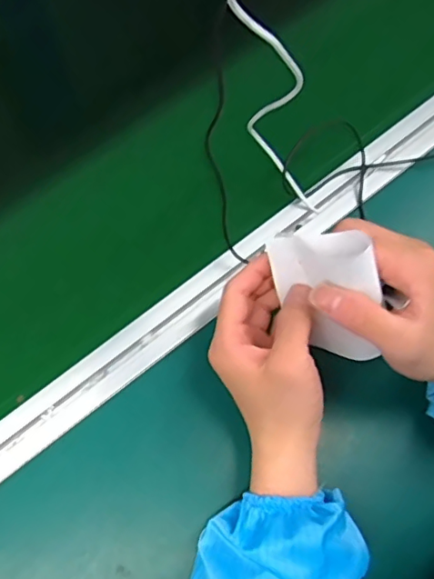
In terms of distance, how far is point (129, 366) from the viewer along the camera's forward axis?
461mm

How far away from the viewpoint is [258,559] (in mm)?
323

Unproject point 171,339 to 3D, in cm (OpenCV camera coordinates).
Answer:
(-4.1, 4.6, 47.3)

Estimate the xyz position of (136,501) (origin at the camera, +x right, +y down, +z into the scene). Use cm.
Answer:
(-6.7, 17.4, 41.8)

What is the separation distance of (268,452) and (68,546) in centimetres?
17.9

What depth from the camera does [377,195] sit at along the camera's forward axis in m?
0.523

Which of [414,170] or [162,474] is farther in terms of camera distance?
[414,170]

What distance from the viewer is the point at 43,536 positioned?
392mm

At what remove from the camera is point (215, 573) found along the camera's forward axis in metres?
0.340

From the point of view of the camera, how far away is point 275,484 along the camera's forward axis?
14.04 inches

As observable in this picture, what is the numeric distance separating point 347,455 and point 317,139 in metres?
0.293

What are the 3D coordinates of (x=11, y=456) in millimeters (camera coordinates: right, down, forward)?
(-169, 137, 418)

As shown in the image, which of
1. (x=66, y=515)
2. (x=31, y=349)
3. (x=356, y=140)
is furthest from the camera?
(x=356, y=140)

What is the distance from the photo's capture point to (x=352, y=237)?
0.362 m

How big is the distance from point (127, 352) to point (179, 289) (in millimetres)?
72

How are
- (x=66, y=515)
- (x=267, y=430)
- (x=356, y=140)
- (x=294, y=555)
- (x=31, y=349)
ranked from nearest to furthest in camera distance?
(x=294, y=555) → (x=267, y=430) → (x=66, y=515) → (x=31, y=349) → (x=356, y=140)

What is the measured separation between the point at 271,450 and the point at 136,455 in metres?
0.134

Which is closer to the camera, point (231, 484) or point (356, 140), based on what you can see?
point (231, 484)

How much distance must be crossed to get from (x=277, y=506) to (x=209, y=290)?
0.206 m

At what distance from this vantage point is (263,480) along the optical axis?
0.359m

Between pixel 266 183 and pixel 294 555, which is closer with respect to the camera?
pixel 294 555

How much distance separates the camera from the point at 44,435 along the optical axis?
42.8 centimetres
